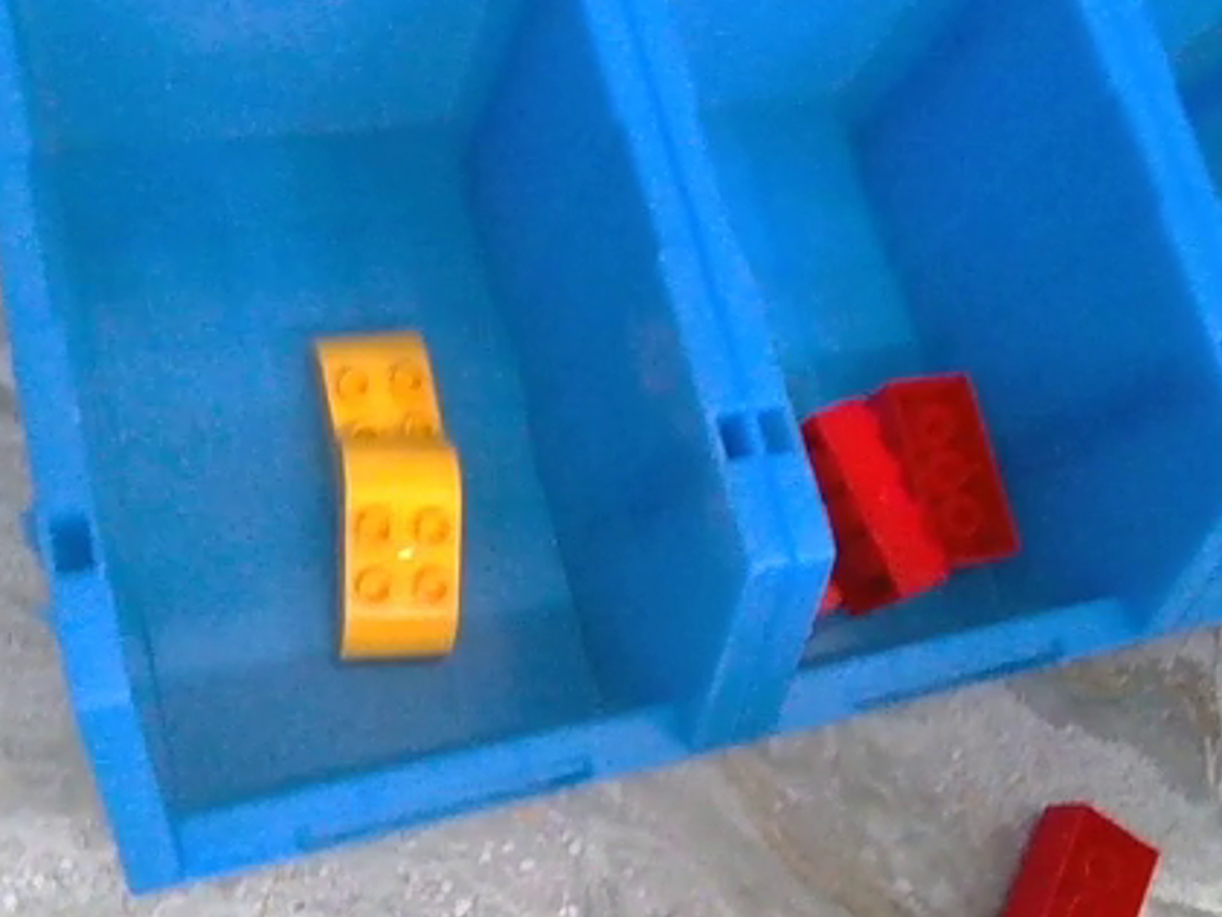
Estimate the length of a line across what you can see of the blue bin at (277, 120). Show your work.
Actual span ≈ 14.9 cm
Endpoints: (25, 397), (687, 231)
Span in pixels = √((687 - 25)² + (397 - 231)²) = 682 px
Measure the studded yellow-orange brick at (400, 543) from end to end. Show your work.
Actual span ≈ 6.0 cm
Endpoints: (400, 442), (400, 657)
Span in pixels = 657 - 442 = 215 px
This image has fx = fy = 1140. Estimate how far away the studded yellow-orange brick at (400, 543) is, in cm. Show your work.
Distance = focal length × actual span / span in pixels = 1140 × 6.0 / 215 = 31.8 cm
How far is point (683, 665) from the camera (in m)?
0.289
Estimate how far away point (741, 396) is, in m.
0.259
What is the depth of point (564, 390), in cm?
33.2
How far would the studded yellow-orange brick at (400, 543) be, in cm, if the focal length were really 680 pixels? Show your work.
Distance = focal length × actual span / span in pixels = 680 × 6.0 / 215 = 19.0 cm
